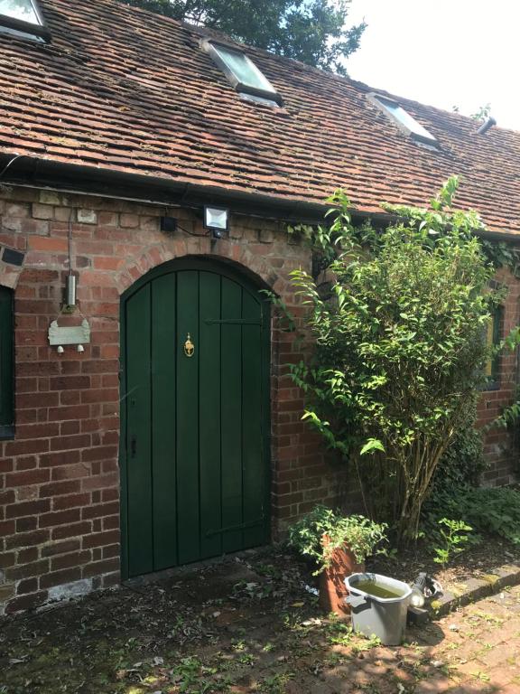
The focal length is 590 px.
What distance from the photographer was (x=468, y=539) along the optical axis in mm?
5465

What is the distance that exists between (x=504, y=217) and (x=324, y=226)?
10.8 ft

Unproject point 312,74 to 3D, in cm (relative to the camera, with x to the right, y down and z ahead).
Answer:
(88, -452, 976)

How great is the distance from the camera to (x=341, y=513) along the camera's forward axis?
604 centimetres

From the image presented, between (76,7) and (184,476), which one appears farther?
(76,7)

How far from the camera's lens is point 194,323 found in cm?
507

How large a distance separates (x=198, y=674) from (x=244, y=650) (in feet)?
1.25

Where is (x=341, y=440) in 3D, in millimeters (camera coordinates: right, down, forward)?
(769, 879, 5527)

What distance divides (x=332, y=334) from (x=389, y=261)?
77cm

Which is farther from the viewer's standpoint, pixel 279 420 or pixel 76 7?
pixel 76 7

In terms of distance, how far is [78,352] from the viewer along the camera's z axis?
4379 millimetres

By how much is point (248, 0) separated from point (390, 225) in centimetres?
1126

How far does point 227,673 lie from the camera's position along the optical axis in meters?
3.44

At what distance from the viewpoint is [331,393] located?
513cm

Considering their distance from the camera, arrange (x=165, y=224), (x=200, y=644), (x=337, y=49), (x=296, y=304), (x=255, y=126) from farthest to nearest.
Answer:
1. (x=337, y=49)
2. (x=255, y=126)
3. (x=296, y=304)
4. (x=165, y=224)
5. (x=200, y=644)

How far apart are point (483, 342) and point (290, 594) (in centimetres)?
257

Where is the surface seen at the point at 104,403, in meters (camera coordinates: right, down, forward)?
(-1.19, 0.43, 4.50)

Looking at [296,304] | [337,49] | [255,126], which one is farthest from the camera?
[337,49]

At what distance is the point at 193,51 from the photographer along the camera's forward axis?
309 inches

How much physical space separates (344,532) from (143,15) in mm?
7575

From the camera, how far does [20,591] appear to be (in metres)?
4.12

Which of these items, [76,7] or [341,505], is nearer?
[341,505]

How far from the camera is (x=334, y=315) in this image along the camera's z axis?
16.5 feet
